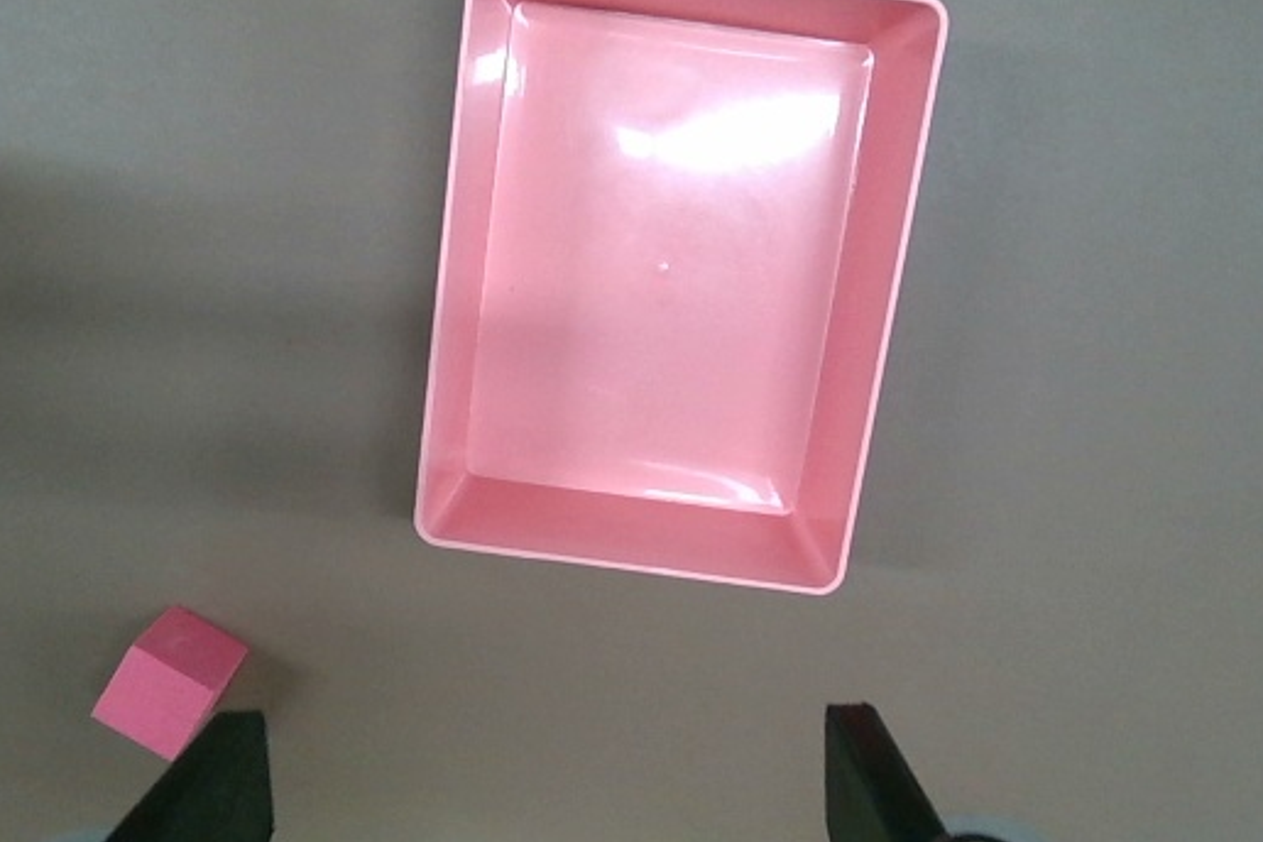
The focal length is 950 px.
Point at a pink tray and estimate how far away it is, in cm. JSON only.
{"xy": [689, 140], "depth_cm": 58.0}
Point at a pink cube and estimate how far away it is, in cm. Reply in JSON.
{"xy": [167, 689], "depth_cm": 59.7}
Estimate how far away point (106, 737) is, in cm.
67.1
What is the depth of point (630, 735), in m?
0.661
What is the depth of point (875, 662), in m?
0.646
